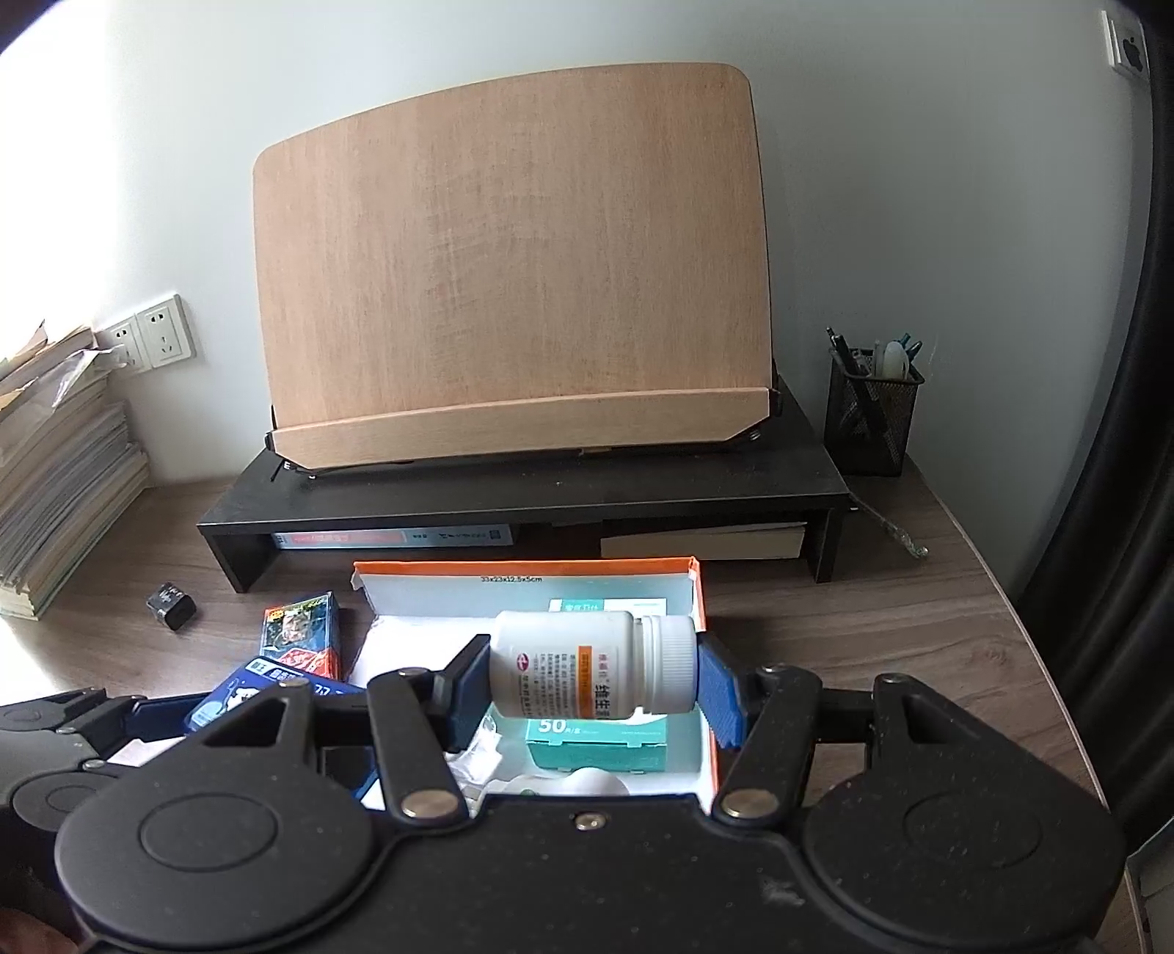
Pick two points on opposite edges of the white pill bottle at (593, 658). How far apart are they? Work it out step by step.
True size ≈ 2.6 cm
Opposite edges: (593, 611), (593, 718)
Size in pixels = 718 - 611 = 107 px
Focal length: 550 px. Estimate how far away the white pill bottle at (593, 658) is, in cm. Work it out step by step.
Distance = focal length * true size / size in pixels = 550 * 2.6 / 107 = 13.4 cm
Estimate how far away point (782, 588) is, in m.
0.361
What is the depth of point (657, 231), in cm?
32.5
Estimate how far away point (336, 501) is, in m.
0.368
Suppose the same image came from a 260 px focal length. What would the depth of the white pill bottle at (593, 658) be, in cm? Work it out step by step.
Distance = focal length * true size / size in pixels = 260 * 2.6 / 107 = 6.3 cm
